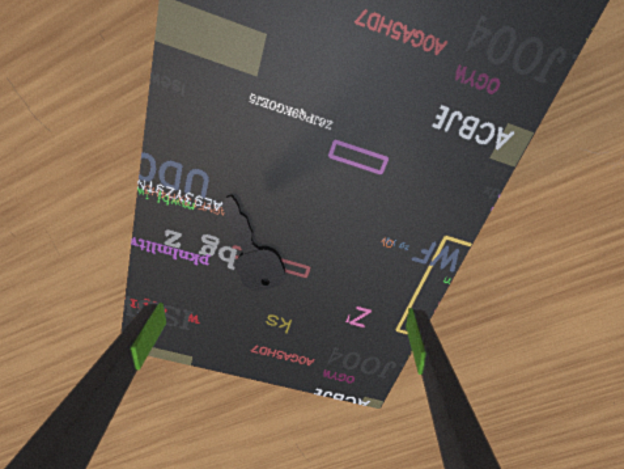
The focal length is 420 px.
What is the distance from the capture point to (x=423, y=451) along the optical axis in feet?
0.838

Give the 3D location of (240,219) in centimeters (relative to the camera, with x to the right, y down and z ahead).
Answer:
(-2.8, -0.6, 17.1)

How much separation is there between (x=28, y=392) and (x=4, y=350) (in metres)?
0.031

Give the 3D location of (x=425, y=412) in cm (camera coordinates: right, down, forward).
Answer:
(6.7, 10.4, 23.9)

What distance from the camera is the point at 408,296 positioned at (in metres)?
0.189

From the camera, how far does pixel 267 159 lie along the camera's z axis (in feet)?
0.535

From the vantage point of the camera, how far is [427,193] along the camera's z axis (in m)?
0.166

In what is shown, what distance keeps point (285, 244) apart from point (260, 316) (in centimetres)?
4.0

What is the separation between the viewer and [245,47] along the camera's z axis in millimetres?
146

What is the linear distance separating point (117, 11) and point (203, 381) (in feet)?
0.583

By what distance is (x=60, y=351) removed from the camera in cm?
22.7

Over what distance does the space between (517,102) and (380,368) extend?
135 millimetres

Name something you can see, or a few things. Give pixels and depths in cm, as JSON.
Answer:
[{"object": "book", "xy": [335, 142], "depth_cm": 15.9}, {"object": "key", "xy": [253, 254], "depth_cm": 17.8}]

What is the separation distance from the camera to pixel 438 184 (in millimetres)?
164

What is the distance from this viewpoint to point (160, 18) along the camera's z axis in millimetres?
144
